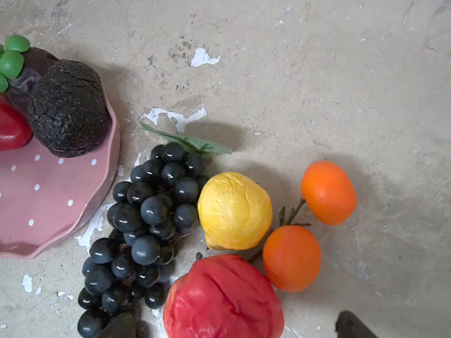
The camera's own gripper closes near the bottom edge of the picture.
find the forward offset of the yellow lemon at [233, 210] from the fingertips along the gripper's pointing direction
roughly 7.4 centimetres

